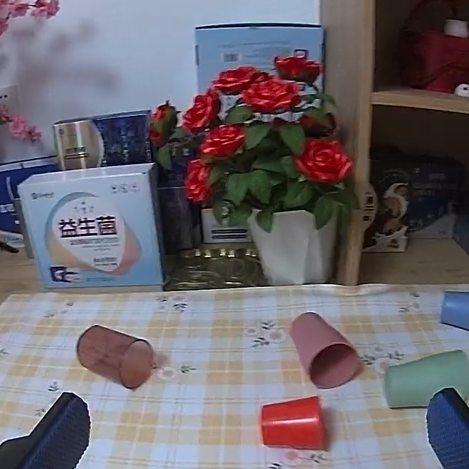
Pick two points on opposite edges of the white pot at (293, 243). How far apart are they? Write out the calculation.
Actual span: about 13.5 cm
Opposite edges: (258, 250), (334, 245)
Apparent span = sqrt((334 - 258)^2 + (250 - 245)^2) = 76 px
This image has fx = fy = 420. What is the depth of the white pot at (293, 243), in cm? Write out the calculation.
Distance = focal length * actual span / apparent span = 420 * 13.5 / 76 = 74.6 cm
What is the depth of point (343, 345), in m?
0.555
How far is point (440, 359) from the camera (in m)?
0.487
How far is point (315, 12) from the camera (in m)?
0.820
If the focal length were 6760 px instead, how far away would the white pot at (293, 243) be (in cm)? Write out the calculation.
Distance = focal length * actual span / apparent span = 6760 * 13.5 / 76 = 1200.8 cm
